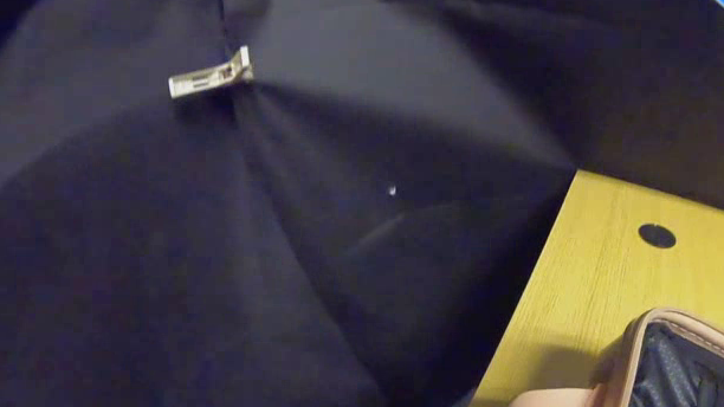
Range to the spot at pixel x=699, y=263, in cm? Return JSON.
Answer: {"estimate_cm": 31.4}
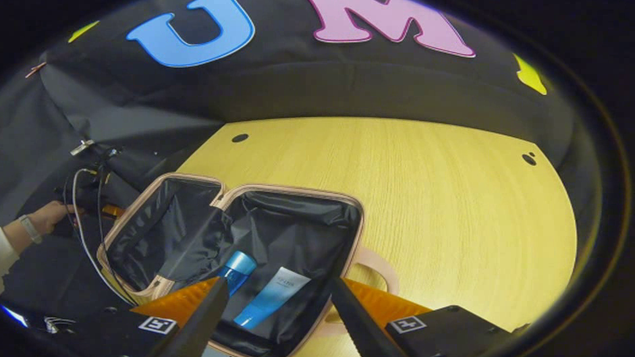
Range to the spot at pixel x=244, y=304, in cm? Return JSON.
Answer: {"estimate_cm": 23.7}
